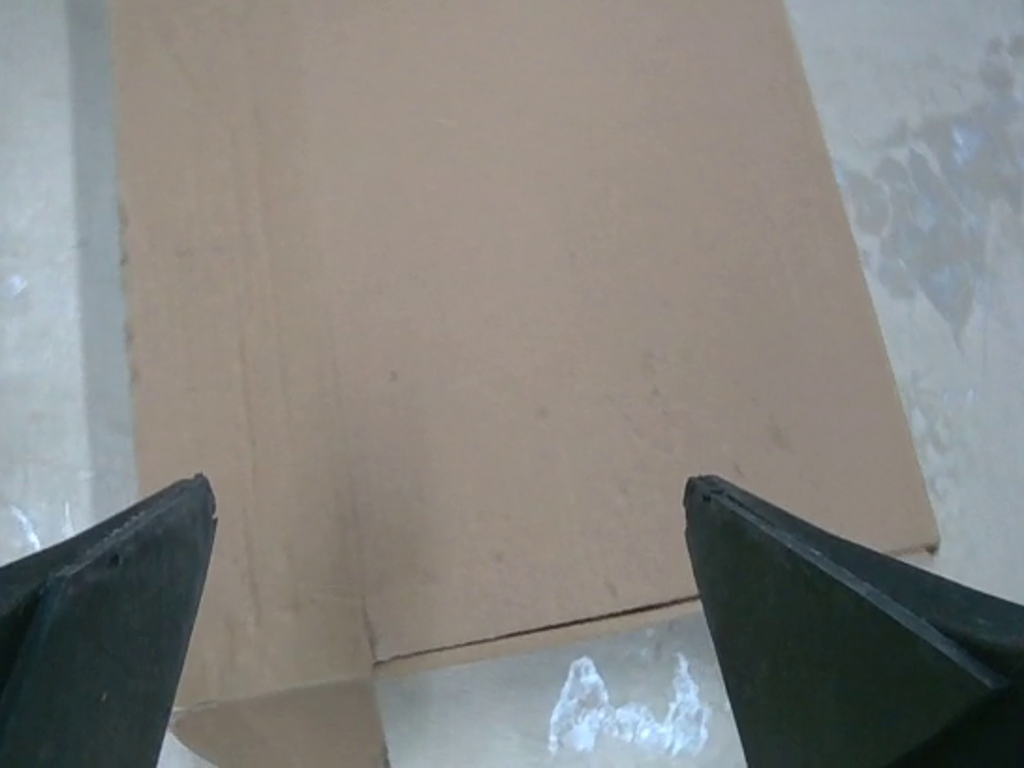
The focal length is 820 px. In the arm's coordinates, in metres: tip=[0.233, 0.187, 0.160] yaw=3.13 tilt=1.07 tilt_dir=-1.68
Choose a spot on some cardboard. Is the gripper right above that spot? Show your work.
Cardboard: at (496, 288)
Where the gripper would land: (402, 495)
Gap right in the picture ≈ 0.029 m
Gap up in the picture ≈ 0.063 m
Picture right, in the arm's axes = (cos(yaw), sin(yaw)) = (cos(3.13), sin(3.13)) = (-1.000, 0.012)
Picture up, in the arm's axes = (-sin(yaw), cos(yaw)) = (-0.012, -1.000)
Move = gap right × picture right + gap up × picture up = 0.029 × (-1.000, 0.012) + 0.063 × (-0.012, -1.000) = (-0.030, -0.063) m
New position = tip + move = (0.233, 0.187) + (-0.030, -0.063) = (0.203, 0.124) m
Length of the move = √((-0.030)² + (-0.063)²) = 0.070 m
Lined up (within 0.02 m)? 0.070 ≥ 0.02, so no
